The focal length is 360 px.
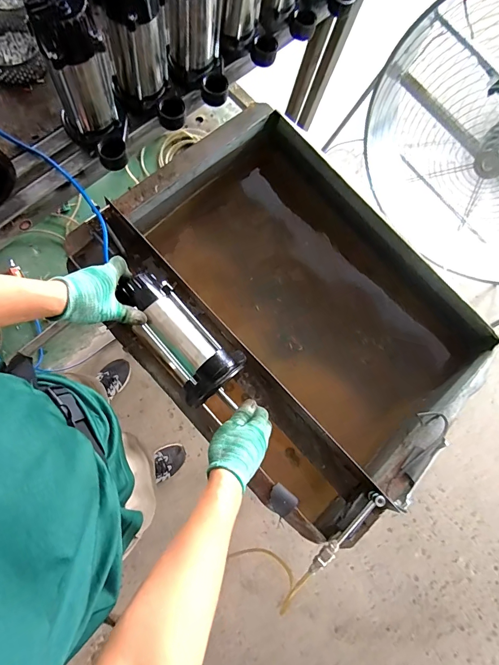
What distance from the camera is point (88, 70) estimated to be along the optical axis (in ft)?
1.884

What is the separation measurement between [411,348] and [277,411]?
0.391 m

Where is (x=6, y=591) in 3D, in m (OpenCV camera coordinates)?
(-0.134, 0.143, 0.179)

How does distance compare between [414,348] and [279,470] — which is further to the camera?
[414,348]

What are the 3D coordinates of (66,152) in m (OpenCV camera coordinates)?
(-0.372, -0.362, 0.711)

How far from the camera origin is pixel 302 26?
2.798 feet

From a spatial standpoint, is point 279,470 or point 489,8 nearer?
point 279,470

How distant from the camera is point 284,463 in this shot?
2.571ft

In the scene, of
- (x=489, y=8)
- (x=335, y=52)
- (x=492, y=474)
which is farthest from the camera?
(x=492, y=474)

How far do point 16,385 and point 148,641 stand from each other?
11.10 inches

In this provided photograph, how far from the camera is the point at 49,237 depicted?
1429 mm

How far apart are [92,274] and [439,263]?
50.24 inches

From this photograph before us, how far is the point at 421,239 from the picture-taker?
1389mm

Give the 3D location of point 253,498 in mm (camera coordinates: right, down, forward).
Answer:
(10, 632, 1320)

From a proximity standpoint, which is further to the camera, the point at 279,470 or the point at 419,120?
the point at 419,120

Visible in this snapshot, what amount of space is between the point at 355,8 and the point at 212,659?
210.0 cm

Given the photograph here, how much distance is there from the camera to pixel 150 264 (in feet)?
2.202

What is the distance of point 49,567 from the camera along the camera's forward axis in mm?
223

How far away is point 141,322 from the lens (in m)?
0.540

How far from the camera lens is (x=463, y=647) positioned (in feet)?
4.217

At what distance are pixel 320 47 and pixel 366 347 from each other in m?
0.982

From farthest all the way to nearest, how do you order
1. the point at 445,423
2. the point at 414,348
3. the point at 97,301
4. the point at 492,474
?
the point at 492,474, the point at 414,348, the point at 445,423, the point at 97,301

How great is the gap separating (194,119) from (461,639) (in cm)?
236.8
